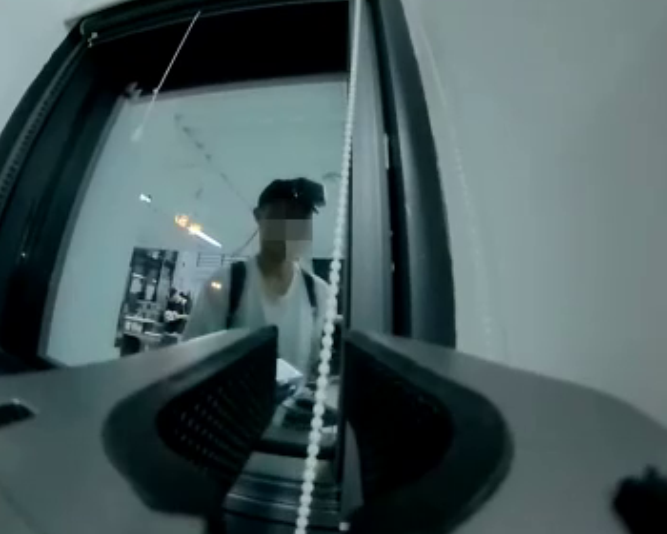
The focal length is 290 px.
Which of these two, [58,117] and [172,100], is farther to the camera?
[172,100]

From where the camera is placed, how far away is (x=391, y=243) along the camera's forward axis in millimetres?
273

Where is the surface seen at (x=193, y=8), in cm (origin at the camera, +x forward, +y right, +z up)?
(37.8, -28.1, 49.6)

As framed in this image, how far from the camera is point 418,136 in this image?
0.253 m

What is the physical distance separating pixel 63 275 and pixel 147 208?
0.837 ft

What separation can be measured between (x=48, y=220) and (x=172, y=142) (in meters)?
0.329

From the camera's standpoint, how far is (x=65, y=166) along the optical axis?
0.458m

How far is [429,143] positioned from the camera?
0.251 meters

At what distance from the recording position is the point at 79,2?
13.80 inches

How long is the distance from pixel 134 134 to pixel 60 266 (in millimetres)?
360

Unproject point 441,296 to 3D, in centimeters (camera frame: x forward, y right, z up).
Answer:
(22.6, 8.4, -2.5)

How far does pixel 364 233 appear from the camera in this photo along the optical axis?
275 mm

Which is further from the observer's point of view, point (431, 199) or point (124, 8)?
point (124, 8)

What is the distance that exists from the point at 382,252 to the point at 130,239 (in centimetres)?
53.6

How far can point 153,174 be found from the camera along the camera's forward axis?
1.800 feet

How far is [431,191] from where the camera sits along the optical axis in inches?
9.54

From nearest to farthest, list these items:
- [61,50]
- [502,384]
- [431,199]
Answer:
1. [502,384]
2. [431,199]
3. [61,50]

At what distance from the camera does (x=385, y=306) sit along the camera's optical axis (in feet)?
0.866

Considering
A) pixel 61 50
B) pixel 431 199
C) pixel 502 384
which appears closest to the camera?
pixel 502 384

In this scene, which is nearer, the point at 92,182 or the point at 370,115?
the point at 370,115

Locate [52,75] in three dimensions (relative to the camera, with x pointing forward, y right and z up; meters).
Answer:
(0.364, -0.621, 0.372)

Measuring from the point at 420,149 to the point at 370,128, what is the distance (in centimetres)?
7.4

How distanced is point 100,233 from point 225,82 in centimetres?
46.0
